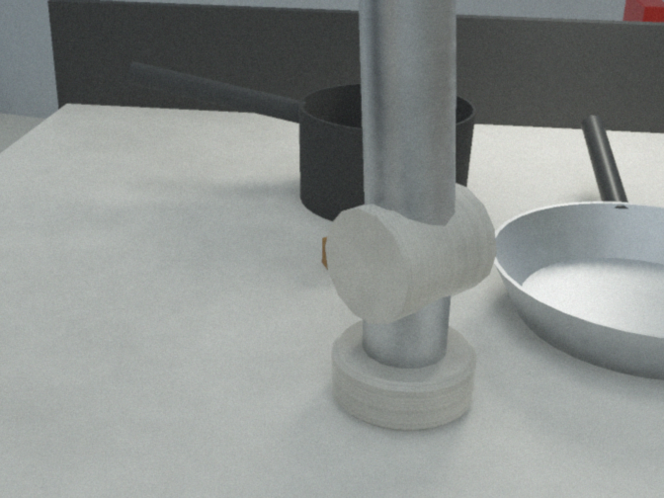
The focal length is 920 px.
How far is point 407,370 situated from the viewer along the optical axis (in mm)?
563

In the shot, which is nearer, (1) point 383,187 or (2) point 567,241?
(1) point 383,187

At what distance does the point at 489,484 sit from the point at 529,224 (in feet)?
0.995

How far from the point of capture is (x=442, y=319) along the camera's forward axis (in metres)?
0.560

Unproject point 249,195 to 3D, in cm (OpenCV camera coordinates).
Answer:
(-8.3, -5.4, 91.9)

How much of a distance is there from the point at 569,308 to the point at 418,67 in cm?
28.9

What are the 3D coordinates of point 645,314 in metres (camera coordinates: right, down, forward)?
(0.238, 0.050, 0.701)

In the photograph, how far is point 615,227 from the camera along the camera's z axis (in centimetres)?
79.6

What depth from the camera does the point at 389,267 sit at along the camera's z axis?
1.707 ft

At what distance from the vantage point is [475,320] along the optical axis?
694mm

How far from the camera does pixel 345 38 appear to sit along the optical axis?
1131 millimetres

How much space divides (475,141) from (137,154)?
0.395m

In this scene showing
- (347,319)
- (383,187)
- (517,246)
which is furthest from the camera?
(517,246)

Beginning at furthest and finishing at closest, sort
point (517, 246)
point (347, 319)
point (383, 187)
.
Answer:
1. point (517, 246)
2. point (347, 319)
3. point (383, 187)

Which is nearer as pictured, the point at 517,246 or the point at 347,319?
the point at 347,319

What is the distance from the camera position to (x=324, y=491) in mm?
511

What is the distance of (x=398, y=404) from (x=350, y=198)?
322 mm

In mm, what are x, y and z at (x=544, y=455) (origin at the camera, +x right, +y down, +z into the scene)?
(126, 122, 546)

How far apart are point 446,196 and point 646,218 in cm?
33.5

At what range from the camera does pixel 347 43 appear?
1134 millimetres

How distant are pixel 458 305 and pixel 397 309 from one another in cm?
20.0

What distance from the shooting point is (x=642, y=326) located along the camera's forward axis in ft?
2.244
